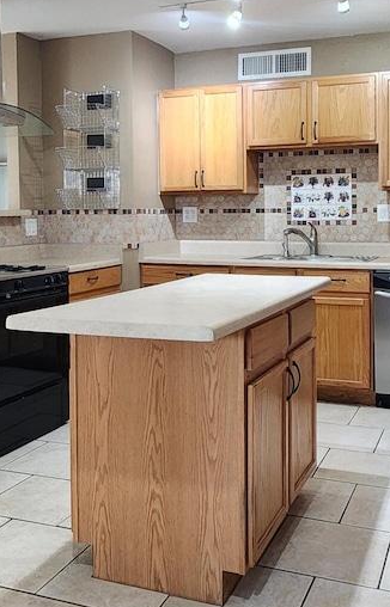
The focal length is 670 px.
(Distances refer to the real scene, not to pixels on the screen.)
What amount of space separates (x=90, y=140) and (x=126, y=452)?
296 cm

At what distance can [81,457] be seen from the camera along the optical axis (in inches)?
92.4

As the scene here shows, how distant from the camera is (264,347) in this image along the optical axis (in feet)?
7.43

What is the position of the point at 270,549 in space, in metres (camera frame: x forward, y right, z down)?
(2.56, 0.27, 0.86)

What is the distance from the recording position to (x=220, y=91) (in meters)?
4.64

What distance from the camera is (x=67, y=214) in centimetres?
482

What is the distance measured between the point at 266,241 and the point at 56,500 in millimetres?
2598

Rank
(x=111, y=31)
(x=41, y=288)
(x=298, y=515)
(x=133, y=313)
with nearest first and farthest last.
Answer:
(x=133, y=313) → (x=298, y=515) → (x=41, y=288) → (x=111, y=31)

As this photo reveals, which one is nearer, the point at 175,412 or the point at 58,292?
the point at 175,412

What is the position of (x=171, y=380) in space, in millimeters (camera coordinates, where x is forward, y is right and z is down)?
(2174, -71, 231)

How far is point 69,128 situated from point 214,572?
11.0ft

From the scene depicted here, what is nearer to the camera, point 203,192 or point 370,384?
point 370,384

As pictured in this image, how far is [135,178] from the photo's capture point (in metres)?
4.62

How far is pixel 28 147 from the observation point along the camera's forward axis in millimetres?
4653

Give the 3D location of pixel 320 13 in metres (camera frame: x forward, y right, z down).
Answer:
(4.04, 0.79, -1.84)

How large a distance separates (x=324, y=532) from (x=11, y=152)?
3.22m

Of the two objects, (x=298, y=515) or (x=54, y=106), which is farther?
(x=54, y=106)

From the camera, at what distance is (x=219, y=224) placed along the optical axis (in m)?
5.14

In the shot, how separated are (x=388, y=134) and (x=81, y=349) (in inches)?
111

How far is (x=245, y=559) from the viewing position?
2.18 metres

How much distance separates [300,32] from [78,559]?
3.58 meters

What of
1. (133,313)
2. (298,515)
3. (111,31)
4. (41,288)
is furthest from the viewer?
(111,31)

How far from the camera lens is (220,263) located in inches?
177
